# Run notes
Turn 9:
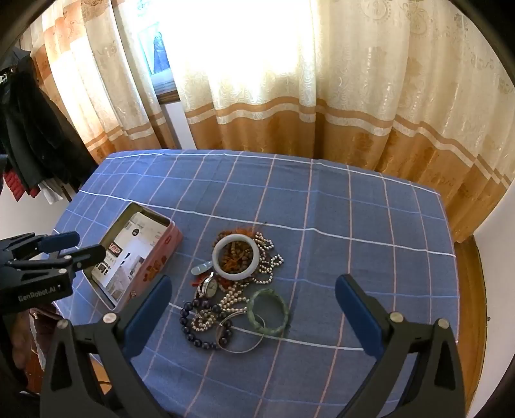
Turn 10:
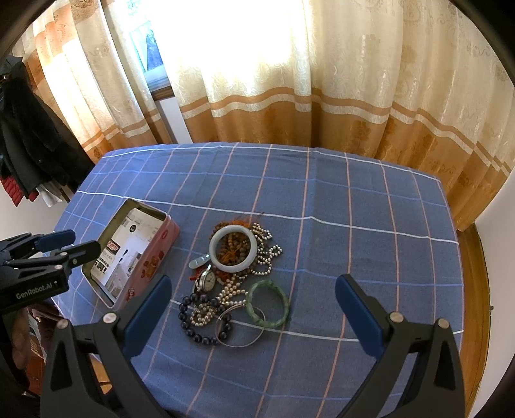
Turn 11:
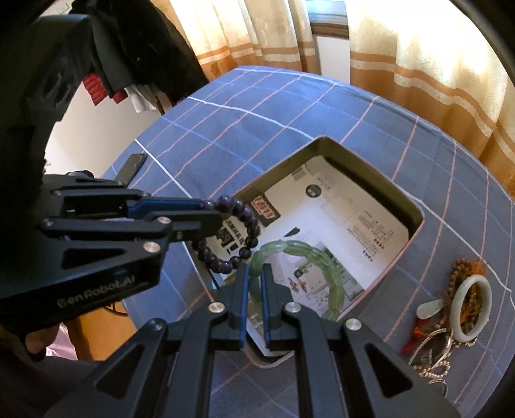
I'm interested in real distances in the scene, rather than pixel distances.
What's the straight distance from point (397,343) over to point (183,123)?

About 519 mm.

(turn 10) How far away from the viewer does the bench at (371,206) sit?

About 324 mm.

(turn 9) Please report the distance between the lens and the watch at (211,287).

About 288 mm.

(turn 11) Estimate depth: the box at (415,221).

About 146 mm.

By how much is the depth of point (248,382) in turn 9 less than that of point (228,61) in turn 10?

328 mm.

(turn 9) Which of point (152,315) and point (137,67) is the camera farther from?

Point (137,67).

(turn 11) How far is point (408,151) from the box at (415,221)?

About 143 mm.

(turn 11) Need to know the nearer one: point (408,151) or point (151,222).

Point (151,222).

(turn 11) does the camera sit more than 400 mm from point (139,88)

Yes.

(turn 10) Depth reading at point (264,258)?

About 300 mm.

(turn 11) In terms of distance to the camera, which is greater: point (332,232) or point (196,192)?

Point (196,192).

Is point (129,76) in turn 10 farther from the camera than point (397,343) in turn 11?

Yes.

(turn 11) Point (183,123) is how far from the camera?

About 385 mm.

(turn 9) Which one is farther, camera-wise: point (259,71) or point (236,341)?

Point (259,71).

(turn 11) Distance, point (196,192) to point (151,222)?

About 191 mm.

